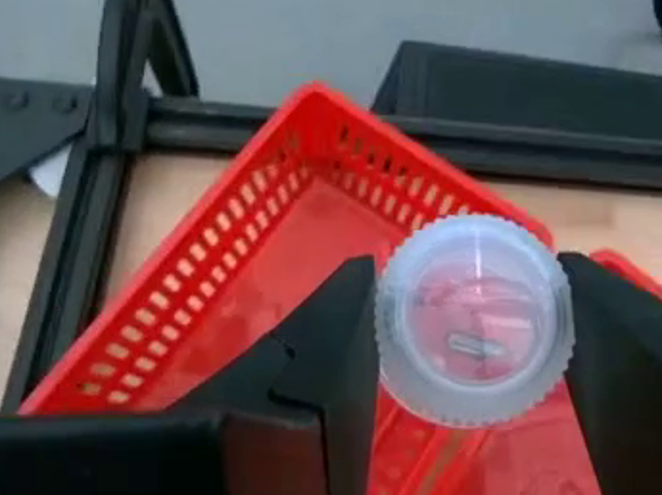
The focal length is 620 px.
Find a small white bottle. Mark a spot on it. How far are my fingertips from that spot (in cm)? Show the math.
Where the fingertips would meet: pixel (467, 277), depth ≈ 11.0 cm
Small white bottle: pixel (472, 319), depth ≈ 9.9 cm
Ahead = object depth − fingertip depth = 9.9 − 11.0 = -1.1 cm
Right of the fingertips ≈ 0.0 cm
Down from the fingertips ≈ 0.5 cm
Straight-line distance = √(ahead² + right² + down²) = √((-1.1)² + 0.0² + 0.5²) = 1.2 cm
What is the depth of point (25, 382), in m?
0.221
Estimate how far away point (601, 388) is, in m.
0.083
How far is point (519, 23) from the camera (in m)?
1.348
